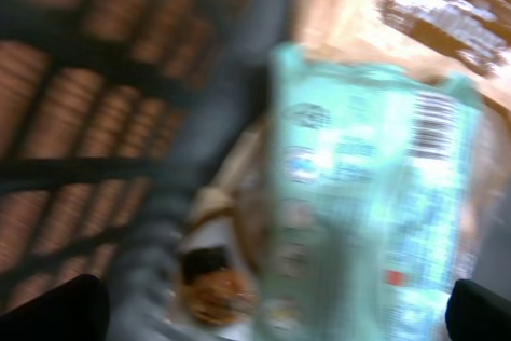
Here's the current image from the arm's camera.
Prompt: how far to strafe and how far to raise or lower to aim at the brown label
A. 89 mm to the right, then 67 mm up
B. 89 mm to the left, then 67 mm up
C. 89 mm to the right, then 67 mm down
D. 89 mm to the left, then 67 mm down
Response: A

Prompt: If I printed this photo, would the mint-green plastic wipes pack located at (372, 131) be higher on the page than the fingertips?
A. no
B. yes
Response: B

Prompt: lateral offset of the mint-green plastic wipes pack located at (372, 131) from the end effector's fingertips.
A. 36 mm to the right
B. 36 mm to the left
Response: A

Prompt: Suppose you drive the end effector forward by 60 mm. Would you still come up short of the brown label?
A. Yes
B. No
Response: A

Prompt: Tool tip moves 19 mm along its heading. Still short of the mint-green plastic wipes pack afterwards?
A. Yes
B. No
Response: A

